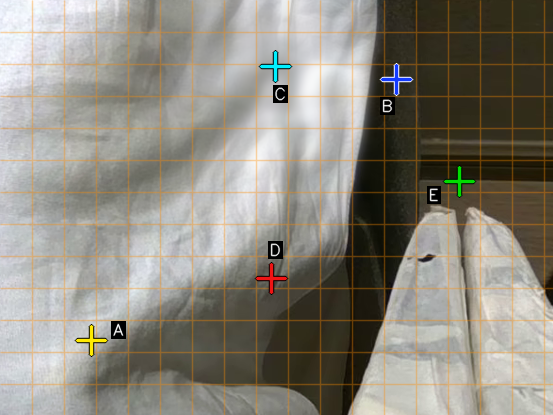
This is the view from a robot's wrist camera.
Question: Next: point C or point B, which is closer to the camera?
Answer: Point C.

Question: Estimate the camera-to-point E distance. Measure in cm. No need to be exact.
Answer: 92 cm.

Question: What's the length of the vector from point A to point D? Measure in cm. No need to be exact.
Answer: 8 cm.

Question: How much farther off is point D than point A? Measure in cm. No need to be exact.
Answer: 6 cm.

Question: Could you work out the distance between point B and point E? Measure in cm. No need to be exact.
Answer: 48 cm.

